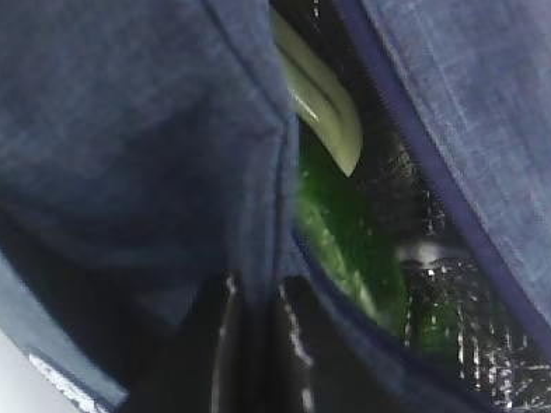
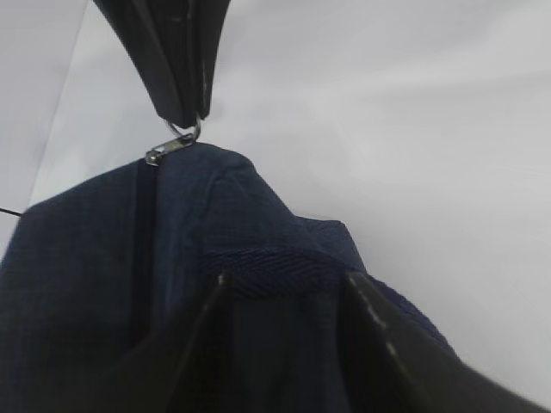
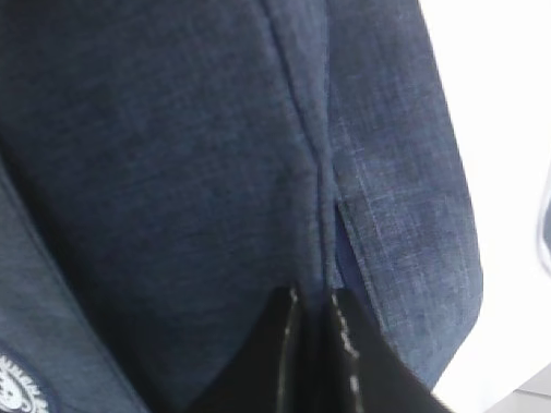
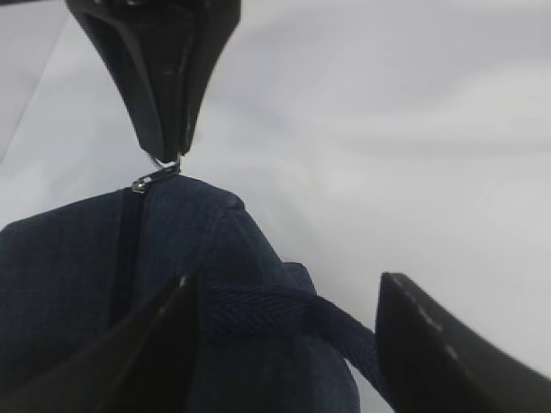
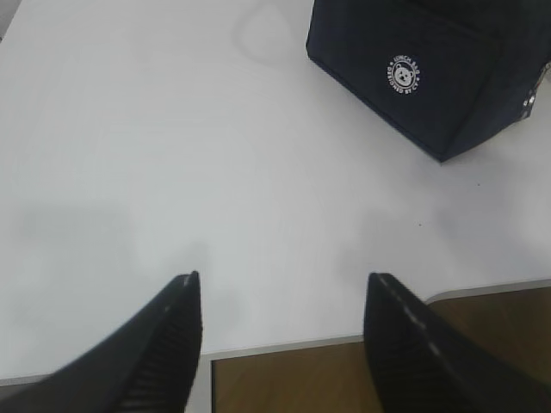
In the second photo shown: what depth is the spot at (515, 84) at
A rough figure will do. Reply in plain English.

The distance between the lens and the spot at (515, 84) is 11 inches.

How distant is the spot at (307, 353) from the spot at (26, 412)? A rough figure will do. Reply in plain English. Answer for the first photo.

The segment joining the spot at (26, 412) and the spot at (307, 353) has a length of 7 inches.

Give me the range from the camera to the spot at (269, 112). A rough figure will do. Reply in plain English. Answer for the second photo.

Measured from the camera, the spot at (269, 112) is 14 inches away.

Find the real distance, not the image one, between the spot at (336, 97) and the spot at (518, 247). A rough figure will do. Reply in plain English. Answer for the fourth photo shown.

A string stretched from the spot at (336, 97) to the spot at (518, 247) would measure 7 inches.

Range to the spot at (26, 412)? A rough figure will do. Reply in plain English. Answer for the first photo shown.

The estimated depth of the spot at (26, 412) from the camera is 9 inches.

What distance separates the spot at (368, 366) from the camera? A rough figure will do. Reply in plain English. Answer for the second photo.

The spot at (368, 366) has a depth from the camera of 3 inches.

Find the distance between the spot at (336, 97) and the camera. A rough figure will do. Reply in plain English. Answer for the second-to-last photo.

The camera is separated from the spot at (336, 97) by 14 inches.

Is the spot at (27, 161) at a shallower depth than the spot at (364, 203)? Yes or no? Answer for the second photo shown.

No

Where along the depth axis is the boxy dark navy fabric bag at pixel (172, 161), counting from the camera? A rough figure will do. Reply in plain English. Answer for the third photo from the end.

The image puts the boxy dark navy fabric bag at pixel (172, 161) at a depth of 5 inches.

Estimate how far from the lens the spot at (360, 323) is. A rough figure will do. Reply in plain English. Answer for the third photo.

The range from the camera to the spot at (360, 323) is 4 inches.

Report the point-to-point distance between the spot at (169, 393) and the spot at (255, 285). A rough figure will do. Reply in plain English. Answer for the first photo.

Taking depth into account, the spot at (169, 393) and the spot at (255, 285) are 1 inch apart.

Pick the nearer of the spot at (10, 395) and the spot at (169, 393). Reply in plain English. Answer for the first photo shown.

Of the spot at (10, 395) and the spot at (169, 393), the one in front from the camera's view is the spot at (169, 393).

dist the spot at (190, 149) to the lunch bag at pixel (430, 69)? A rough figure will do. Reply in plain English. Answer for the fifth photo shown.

Taking depth into account, the spot at (190, 149) and the lunch bag at pixel (430, 69) are 9 inches apart.

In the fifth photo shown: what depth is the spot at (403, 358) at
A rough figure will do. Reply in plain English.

The spot at (403, 358) appears at a camera distance of 4 inches.

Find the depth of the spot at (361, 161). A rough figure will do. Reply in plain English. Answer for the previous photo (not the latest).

The distance from the camera to the spot at (361, 161) comes out to 13 inches.

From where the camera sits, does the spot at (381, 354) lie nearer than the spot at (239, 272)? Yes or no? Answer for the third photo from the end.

Yes

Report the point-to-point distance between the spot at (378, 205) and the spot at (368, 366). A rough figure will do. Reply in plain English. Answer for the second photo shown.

The distance from the spot at (378, 205) to the spot at (368, 366) is 9 inches.

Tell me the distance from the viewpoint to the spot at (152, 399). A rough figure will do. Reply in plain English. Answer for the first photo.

The spot at (152, 399) appears at a camera distance of 3 inches.

